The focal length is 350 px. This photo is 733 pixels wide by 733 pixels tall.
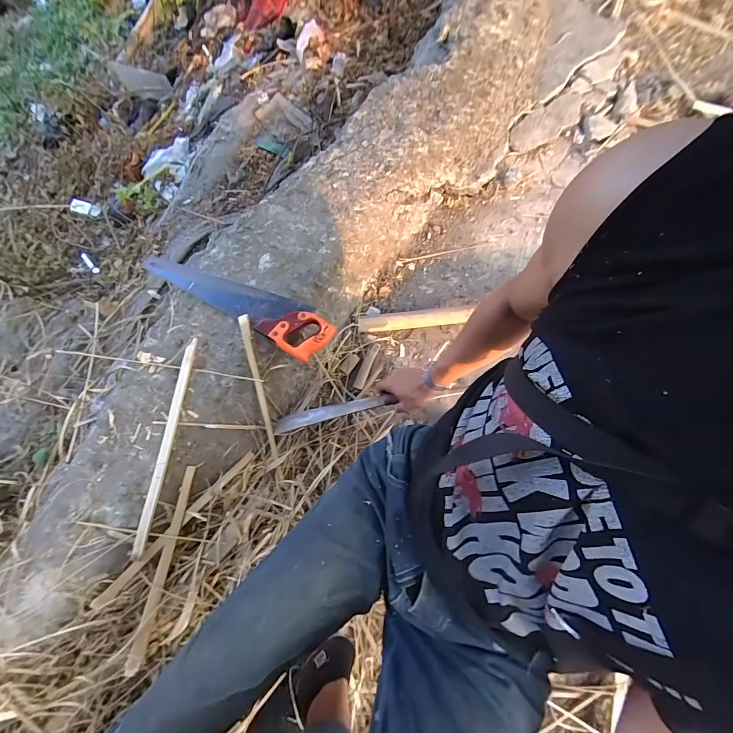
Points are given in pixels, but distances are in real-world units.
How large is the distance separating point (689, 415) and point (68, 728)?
40.66 inches

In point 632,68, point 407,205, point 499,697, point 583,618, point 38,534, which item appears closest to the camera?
point 583,618

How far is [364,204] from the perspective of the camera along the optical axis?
3.144ft

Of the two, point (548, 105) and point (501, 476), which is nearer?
point (501, 476)

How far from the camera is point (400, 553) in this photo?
1.456 feet

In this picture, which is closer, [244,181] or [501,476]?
[501,476]

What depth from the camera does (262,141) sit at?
4.279ft

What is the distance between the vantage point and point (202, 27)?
183.6cm

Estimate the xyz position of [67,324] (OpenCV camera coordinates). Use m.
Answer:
(-0.937, -0.132, 1.101)

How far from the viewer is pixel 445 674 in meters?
0.41

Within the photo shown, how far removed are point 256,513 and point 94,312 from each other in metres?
0.82

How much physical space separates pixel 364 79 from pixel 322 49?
0.867 feet

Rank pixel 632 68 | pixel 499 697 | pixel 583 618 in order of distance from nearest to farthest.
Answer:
1. pixel 583 618
2. pixel 499 697
3. pixel 632 68

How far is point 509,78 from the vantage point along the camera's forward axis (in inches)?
43.53

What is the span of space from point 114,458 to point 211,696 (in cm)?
52.3

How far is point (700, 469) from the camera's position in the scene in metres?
0.17

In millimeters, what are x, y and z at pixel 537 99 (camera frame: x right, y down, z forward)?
(537, -839, 1105)

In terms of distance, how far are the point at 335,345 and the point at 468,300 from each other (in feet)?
1.29

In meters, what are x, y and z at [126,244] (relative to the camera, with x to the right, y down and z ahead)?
(-0.842, -0.428, 1.235)

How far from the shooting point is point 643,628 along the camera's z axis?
21.7 cm

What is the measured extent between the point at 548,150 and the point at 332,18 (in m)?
1.28

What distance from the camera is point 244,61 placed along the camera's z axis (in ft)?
5.15

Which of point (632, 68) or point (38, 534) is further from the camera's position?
point (632, 68)
